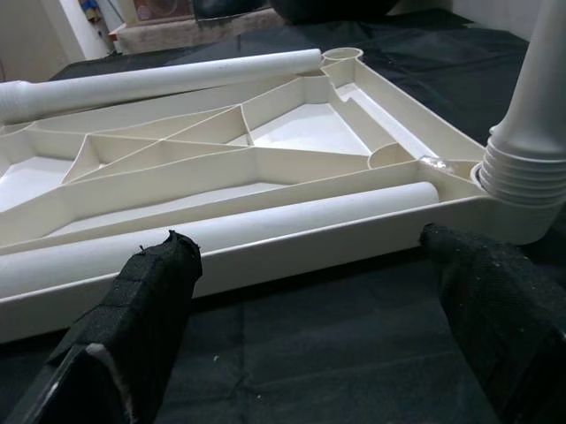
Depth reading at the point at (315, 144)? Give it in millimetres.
340
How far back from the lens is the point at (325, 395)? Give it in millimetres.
165
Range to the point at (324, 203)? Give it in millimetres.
218
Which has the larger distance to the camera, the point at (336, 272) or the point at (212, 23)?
point at (212, 23)
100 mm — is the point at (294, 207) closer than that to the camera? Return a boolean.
false
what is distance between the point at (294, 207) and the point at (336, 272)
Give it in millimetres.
48
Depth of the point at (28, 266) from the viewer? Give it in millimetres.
189
